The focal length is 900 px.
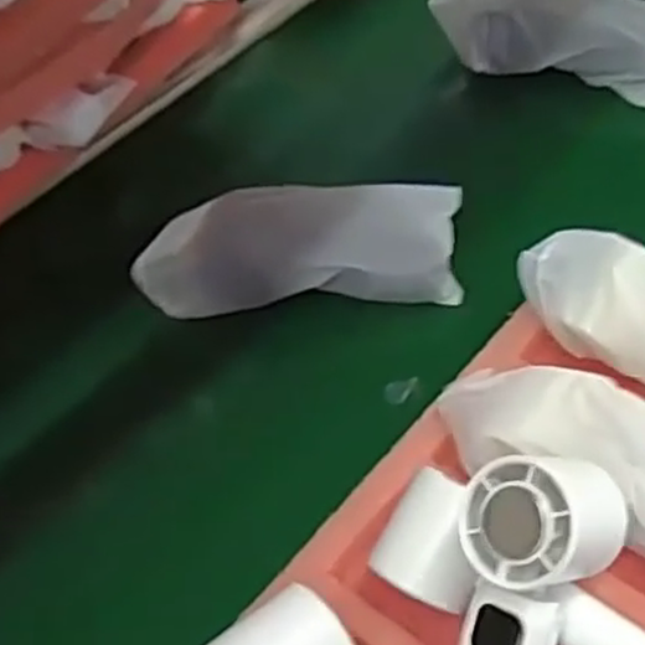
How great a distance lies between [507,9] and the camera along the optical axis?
0.698 m

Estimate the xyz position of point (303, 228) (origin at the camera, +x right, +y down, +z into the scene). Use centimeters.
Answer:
(-0.8, -5.6, 57.6)

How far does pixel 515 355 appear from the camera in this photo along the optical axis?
514 millimetres

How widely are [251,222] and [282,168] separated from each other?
0.195 meters

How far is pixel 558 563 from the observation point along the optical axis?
1.093 feet

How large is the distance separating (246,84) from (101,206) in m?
0.183

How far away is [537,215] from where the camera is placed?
0.761 m

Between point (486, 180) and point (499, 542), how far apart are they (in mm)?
467

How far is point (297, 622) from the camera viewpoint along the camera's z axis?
0.392 m

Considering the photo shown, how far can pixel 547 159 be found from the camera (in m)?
0.755

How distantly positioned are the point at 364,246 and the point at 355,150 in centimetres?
22.3

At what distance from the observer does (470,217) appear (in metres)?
0.767

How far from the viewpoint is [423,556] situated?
0.407m

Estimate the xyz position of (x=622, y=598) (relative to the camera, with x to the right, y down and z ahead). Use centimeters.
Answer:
(14.3, 13.2, 40.4)

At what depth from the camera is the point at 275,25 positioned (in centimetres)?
84.3

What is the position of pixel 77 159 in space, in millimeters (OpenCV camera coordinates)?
(-177, -118, 724)

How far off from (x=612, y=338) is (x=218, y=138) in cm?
42.8

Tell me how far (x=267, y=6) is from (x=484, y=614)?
2.070 ft
